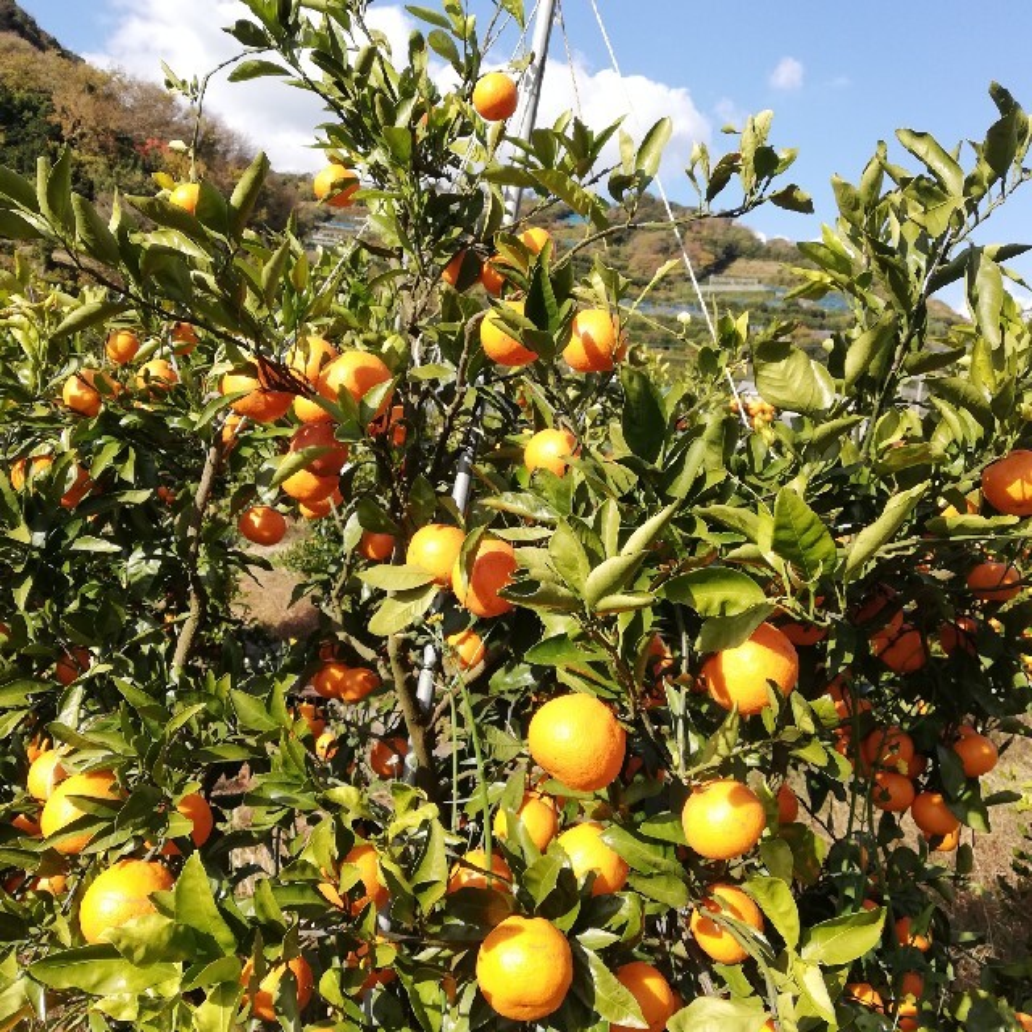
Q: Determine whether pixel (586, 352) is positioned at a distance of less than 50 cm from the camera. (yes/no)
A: no
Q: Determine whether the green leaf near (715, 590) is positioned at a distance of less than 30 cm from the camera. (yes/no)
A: no
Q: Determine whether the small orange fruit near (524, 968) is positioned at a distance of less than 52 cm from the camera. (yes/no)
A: no
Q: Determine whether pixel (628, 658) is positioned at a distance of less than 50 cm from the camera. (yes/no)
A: no
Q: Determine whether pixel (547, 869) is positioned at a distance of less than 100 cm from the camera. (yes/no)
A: yes
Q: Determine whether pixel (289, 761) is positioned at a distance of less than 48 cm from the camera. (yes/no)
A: no
